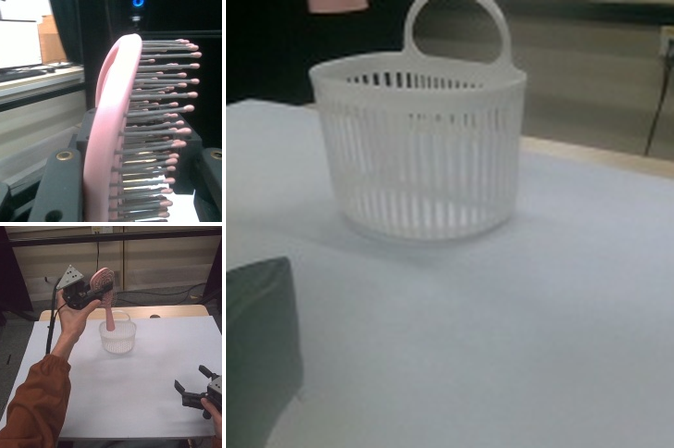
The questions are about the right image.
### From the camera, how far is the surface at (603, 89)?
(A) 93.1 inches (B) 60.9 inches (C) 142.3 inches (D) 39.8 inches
(B) 60.9 inches

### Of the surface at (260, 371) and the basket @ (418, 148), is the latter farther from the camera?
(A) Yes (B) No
(A) Yes

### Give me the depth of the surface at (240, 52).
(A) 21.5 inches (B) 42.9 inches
(B) 42.9 inches

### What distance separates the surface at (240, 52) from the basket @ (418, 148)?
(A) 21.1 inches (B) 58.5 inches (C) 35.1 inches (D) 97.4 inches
(C) 35.1 inches

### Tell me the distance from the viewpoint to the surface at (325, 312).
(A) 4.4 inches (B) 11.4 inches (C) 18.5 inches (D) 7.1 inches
(B) 11.4 inches

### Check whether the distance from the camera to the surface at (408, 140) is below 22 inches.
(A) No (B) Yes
(B) Yes

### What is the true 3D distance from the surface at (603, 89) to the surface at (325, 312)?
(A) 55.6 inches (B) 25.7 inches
(A) 55.6 inches

